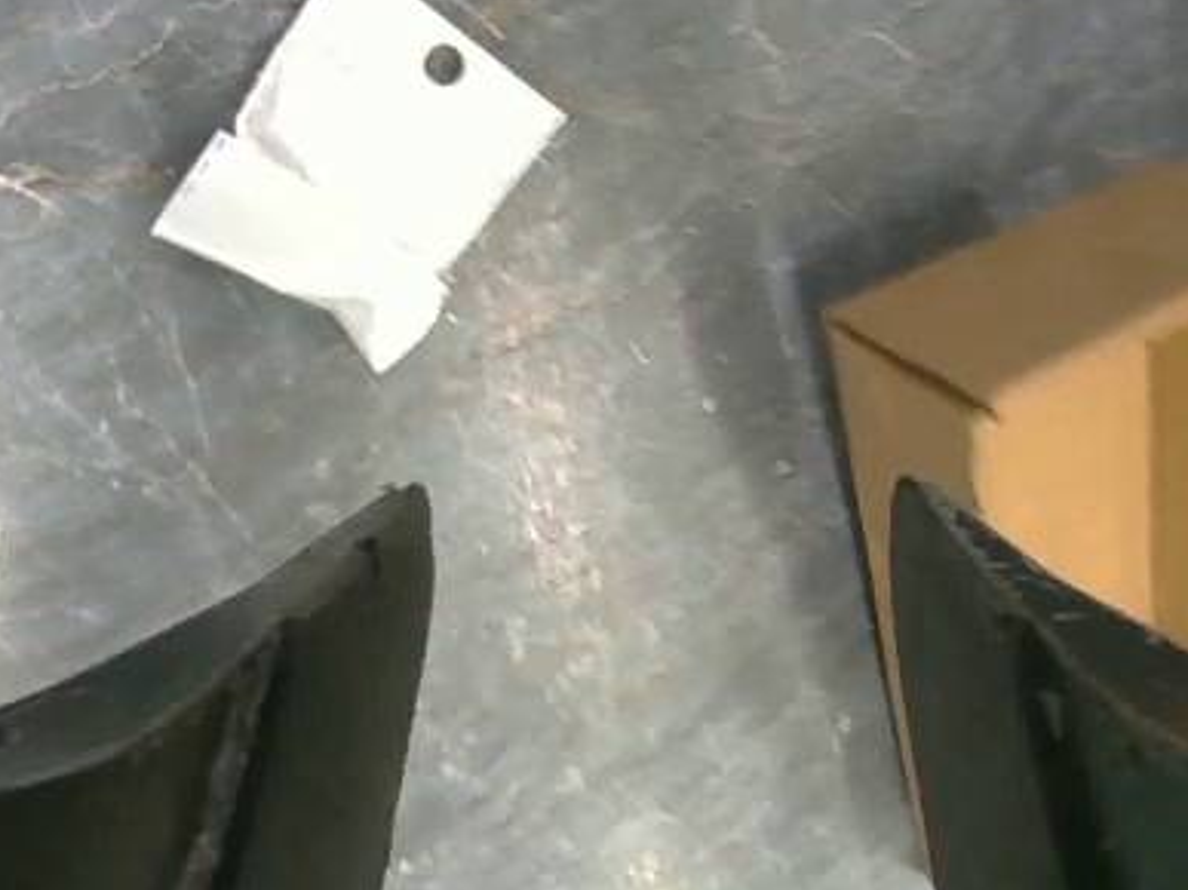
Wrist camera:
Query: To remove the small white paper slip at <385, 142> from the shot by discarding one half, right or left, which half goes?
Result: Left.
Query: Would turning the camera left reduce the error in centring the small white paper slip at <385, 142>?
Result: Yes.
